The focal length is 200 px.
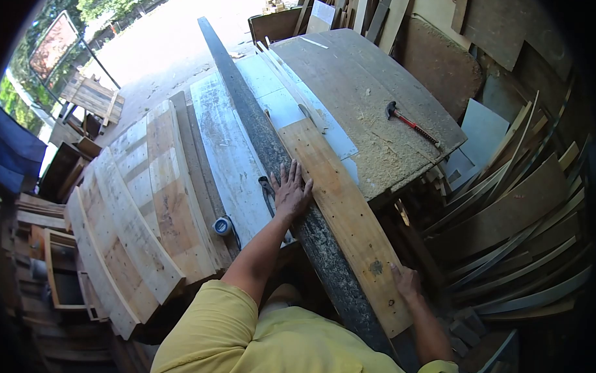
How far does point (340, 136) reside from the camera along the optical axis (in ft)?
2.291

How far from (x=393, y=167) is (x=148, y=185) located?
2.805 feet

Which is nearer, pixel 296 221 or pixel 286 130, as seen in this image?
pixel 296 221

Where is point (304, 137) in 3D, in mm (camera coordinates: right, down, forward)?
(23, -166, 678)

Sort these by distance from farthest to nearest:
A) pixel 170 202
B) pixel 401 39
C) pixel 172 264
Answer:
pixel 401 39, pixel 170 202, pixel 172 264

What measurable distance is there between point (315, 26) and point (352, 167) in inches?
70.64

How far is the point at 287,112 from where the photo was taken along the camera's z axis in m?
0.747

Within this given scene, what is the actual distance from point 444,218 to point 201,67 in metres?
3.264

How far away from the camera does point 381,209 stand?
1.308 m

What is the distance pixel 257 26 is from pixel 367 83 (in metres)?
1.520

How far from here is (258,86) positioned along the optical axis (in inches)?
32.32

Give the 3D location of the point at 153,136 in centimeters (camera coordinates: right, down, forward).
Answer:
(-58.2, -20.7, 64.7)

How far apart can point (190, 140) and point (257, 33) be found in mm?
1607

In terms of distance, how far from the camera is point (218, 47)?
0.989 meters

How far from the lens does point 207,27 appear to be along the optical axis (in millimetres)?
1161

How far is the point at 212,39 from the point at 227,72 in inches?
21.88

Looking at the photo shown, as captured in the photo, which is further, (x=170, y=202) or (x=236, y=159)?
(x=236, y=159)

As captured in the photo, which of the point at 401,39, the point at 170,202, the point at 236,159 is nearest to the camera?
the point at 170,202

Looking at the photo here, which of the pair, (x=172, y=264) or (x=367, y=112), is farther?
(x=367, y=112)

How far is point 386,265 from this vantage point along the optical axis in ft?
1.679

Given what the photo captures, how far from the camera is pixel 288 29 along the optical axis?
1685 millimetres

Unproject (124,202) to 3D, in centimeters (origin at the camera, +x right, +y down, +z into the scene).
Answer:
(-61.4, 5.5, 52.1)

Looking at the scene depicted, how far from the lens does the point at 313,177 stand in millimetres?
621
